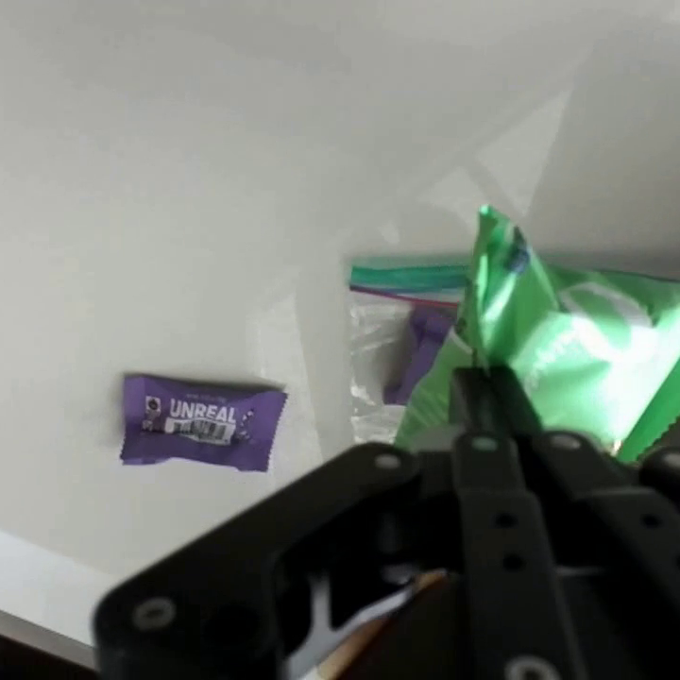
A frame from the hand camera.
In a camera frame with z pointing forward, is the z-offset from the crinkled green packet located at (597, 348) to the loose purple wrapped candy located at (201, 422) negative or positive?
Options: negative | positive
positive

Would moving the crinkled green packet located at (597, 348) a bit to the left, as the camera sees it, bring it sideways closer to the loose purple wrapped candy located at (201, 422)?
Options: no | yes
yes

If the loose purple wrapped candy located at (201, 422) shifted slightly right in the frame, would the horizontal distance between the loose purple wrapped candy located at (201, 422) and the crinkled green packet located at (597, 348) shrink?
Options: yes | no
yes

